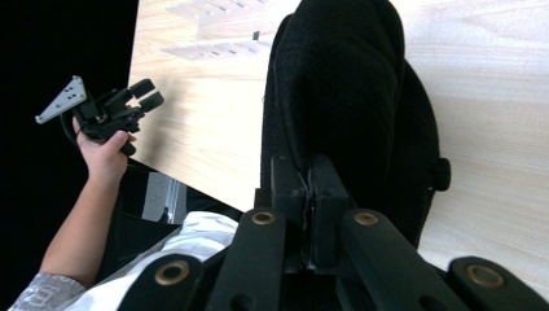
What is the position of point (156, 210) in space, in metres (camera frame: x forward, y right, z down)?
(1.574, -0.661, 0.310)

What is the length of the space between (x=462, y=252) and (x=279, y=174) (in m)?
0.25

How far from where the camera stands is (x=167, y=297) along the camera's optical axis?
0.05 meters

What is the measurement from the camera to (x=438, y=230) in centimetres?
26.4

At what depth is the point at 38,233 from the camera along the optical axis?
1171mm

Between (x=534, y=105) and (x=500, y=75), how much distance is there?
35 millimetres

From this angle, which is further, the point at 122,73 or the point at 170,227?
the point at 122,73

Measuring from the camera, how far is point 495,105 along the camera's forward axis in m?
0.24

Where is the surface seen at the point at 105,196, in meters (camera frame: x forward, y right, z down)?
(0.512, -0.308, 0.075)

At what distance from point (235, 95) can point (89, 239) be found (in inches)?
15.19

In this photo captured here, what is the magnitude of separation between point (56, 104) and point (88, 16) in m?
0.90

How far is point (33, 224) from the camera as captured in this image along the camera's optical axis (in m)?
1.15

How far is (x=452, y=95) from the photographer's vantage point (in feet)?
0.85

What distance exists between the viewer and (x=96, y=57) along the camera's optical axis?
3.697 ft

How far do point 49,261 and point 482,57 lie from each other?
709 millimetres

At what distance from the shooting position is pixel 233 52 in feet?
1.31

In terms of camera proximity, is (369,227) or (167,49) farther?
(167,49)

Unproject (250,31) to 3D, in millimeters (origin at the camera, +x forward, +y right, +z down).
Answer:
(417, -35, -183)

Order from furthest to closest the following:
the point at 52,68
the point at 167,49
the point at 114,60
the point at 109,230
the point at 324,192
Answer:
the point at 114,60 → the point at 52,68 → the point at 109,230 → the point at 167,49 → the point at 324,192

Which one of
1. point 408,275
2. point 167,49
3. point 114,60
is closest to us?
point 408,275

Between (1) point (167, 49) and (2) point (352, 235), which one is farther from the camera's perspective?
(1) point (167, 49)

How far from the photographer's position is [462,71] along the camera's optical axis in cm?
25.3

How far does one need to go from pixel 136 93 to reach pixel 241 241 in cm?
53.0
